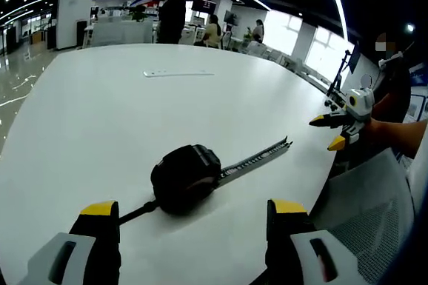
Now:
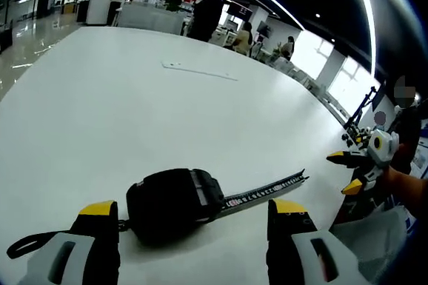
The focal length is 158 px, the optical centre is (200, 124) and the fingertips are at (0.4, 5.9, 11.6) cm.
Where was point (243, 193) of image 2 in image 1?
[237, 163]
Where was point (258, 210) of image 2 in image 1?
[251, 176]
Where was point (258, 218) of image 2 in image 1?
[251, 184]
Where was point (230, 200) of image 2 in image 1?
[228, 170]
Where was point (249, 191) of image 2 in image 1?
[242, 161]
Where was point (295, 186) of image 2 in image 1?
[281, 152]
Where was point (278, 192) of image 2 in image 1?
[266, 159]
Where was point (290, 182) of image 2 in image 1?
[276, 149]
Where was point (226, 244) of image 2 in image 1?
[229, 209]
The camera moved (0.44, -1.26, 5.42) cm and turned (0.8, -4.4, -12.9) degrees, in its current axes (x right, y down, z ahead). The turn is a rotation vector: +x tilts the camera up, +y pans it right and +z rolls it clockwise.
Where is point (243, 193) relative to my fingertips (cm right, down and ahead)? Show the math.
Match in image 1: (237, 163)
Lens distortion: too large to triangulate
Depth by eye ≈ 20.9 cm
Right of the camera ≈ 6.3 cm
Down from the camera ≈ 10.1 cm
Offset = (right, down, depth) - fingertips = (6.3, 10.1, 20.9) - (0.4, 5.9, 11.6) = (5.9, 4.2, 9.3) cm
Would closing now pinch that exact spot? no
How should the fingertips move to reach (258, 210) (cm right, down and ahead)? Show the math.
Match in image 1: (251, 176)
Lens distortion: too large to triangulate
Depth by eye ≈ 20.0 cm
Right of the camera ≈ 8.6 cm
Down from the camera ≈ 12.9 cm
Offset = (right, down, depth) - fingertips = (8.6, 12.9, 20.0) - (0.4, 5.9, 11.6) = (8.2, 7.0, 8.4) cm
Would closing now pinch that exact spot? no
